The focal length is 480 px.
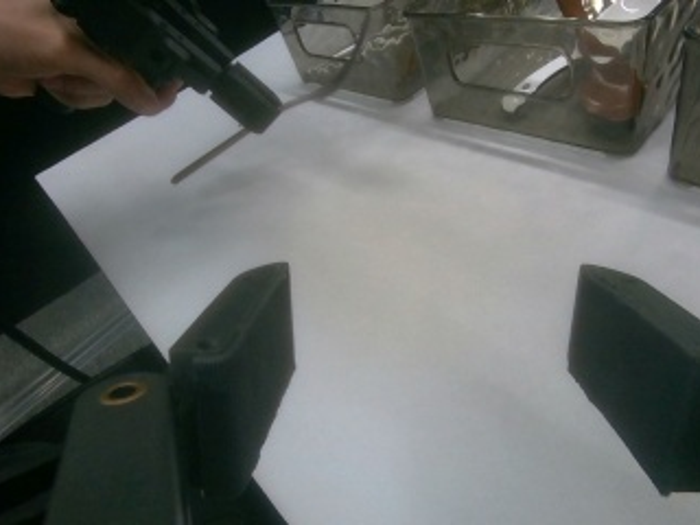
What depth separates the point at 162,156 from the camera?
0.458m

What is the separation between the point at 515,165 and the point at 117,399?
267 millimetres

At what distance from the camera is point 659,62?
0.229 meters

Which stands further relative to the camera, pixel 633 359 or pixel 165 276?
pixel 165 276

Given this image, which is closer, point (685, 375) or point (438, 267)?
point (685, 375)

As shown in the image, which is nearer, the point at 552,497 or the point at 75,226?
the point at 552,497

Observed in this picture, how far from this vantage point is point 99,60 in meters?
0.290

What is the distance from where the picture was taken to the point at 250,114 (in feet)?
1.040

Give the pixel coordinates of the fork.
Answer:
(202, 165)

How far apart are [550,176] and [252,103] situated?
0.191m

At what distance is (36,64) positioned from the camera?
28.6cm

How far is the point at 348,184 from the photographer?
0.328m

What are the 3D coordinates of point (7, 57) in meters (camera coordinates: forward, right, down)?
(0.286, -0.194, -0.117)

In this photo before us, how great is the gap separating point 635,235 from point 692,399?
182 mm

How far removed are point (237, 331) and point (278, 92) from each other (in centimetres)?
44.3

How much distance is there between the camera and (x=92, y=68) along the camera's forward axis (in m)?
0.290

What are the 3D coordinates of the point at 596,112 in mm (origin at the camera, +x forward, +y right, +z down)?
(247, 134, -81)

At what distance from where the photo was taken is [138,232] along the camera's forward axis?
14.77 inches
